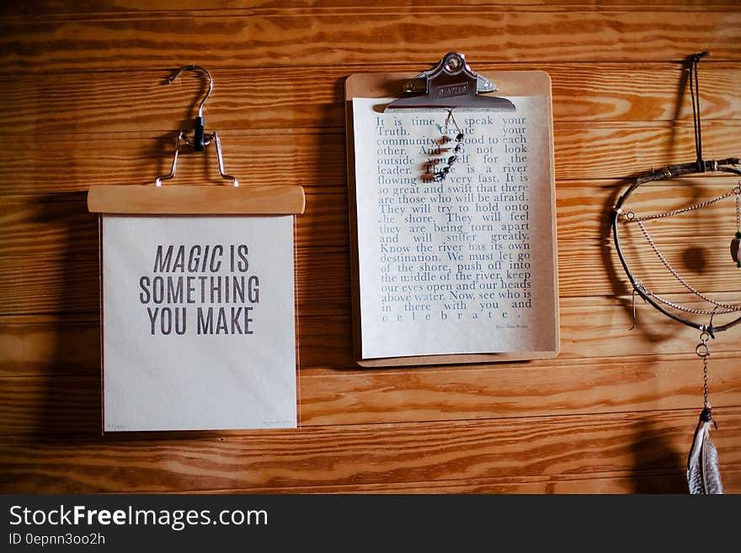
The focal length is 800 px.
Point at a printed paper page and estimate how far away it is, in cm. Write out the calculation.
Pixel: (454, 230)
Opposite edges: (446, 111), (461, 351)
Size in the image = sqrt((461 - 446)^2 + (351 - 111)^2) = 240 px
Physical size ≈ 26.3 cm
Distance from the camera = focal length * physical size / size in the image = 800 * 26.3 / 240 = 87.7 cm
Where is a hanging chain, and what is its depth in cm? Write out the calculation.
Pixel: (704, 356)
Opposite edges: (702, 331), (706, 408)
Size in the image = sqrt((706 - 702)^2 + (408 - 331)^2) = 77 px
Physical size ≈ 8.7 cm
Distance from the camera = focal length * physical size / size in the image = 800 * 8.7 / 77 = 90.4 cm
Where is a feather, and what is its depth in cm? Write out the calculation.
Pixel: (704, 459)
Opposite edges: (704, 409), (704, 492)
Size in the image = 492 - 409 = 83 px
Physical size ≈ 9.0 cm
Distance from the camera = focal length * physical size / size in the image = 800 * 9.0 / 83 = 86.7 cm
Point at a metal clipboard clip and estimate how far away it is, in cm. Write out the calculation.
Pixel: (450, 89)
Opposite edges: (386, 106), (514, 104)
Size in the image = sqrt((514 - 386)^2 + (106 - 104)^2) = 128 px
Physical size ≈ 13.9 cm
Distance from the camera = focal length * physical size / size in the image = 800 * 13.9 / 128 = 86.9 cm
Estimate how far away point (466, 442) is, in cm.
88.2
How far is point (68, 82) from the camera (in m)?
0.874
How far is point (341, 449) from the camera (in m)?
0.874
